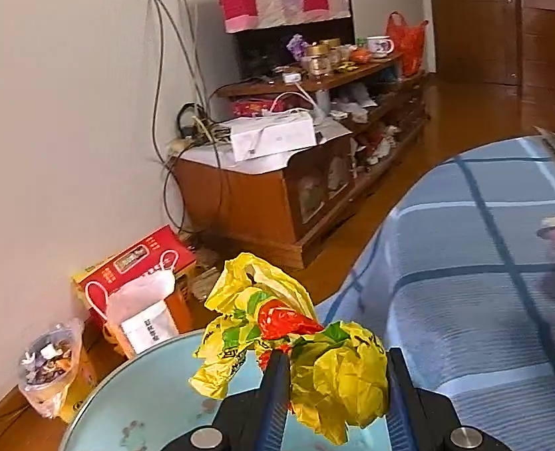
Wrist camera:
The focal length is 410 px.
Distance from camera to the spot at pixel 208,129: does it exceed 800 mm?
yes
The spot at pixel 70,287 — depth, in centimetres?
approximately 118.4 cm
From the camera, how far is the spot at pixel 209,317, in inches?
approximately 49.0 in
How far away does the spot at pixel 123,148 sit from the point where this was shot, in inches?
approximately 50.9 in
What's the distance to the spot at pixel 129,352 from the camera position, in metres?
approximately 0.963 m
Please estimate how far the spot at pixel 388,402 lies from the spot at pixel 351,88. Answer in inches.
approximately 70.3 in
